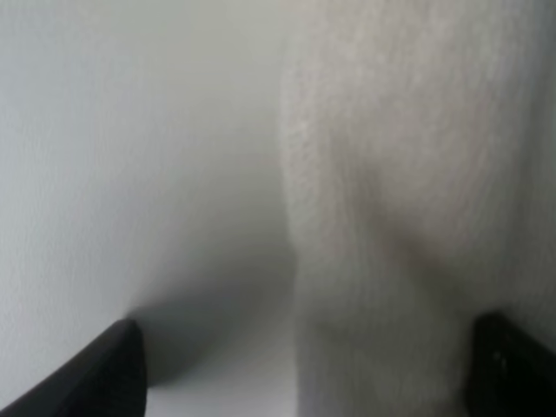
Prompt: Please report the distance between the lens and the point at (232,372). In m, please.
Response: 0.122 metres.

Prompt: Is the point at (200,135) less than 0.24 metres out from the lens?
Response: Yep.

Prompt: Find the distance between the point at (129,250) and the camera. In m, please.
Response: 0.116 metres.

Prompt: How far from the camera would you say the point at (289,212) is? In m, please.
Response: 0.110 metres.

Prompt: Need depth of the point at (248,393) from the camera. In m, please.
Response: 0.123 metres.

